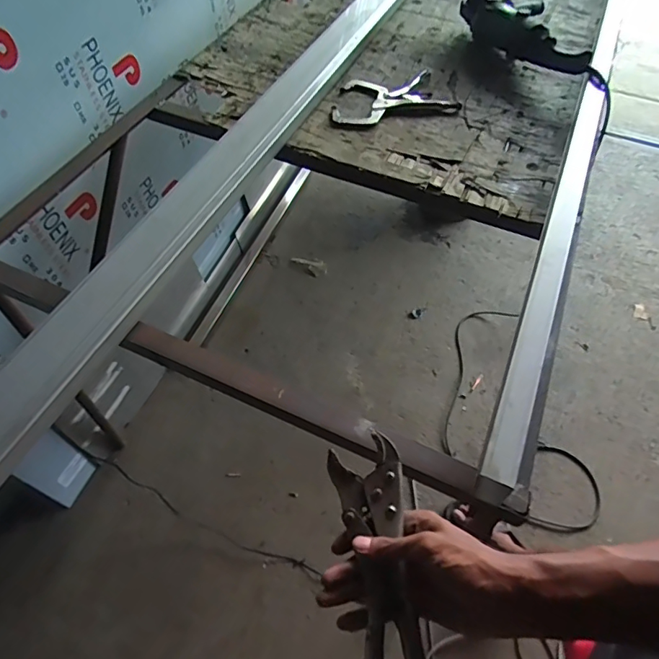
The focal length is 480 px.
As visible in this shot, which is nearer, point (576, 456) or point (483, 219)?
point (483, 219)

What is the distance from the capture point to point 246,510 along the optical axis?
4.465 ft

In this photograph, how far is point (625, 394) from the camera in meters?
1.582

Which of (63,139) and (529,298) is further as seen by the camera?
(63,139)

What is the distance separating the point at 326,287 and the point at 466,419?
681 mm

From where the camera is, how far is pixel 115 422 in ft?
4.694

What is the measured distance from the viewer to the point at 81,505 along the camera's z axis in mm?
1327

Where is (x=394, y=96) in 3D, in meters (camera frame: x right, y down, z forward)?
(0.141, -0.508, 1.057)

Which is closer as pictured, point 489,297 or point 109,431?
point 109,431

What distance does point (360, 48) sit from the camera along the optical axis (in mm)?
1206

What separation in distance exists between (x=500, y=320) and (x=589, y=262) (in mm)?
515

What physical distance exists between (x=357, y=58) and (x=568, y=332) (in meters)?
1.152

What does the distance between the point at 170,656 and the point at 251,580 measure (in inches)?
9.78

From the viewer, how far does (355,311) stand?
174.3cm

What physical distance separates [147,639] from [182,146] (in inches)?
51.86

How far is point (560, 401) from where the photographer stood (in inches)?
61.48

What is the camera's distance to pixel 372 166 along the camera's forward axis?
3.082 ft

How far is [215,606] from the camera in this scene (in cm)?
120.4

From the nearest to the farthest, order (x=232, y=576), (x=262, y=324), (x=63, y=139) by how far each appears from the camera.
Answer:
(x=63, y=139)
(x=232, y=576)
(x=262, y=324)

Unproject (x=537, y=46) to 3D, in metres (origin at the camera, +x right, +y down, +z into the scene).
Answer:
(0.492, -0.670, 1.144)

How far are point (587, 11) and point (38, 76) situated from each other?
142.9 centimetres

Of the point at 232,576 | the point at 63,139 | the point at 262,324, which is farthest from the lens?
the point at 262,324

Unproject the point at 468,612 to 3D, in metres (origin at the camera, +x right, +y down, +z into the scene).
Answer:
(0.109, 0.222, 0.378)
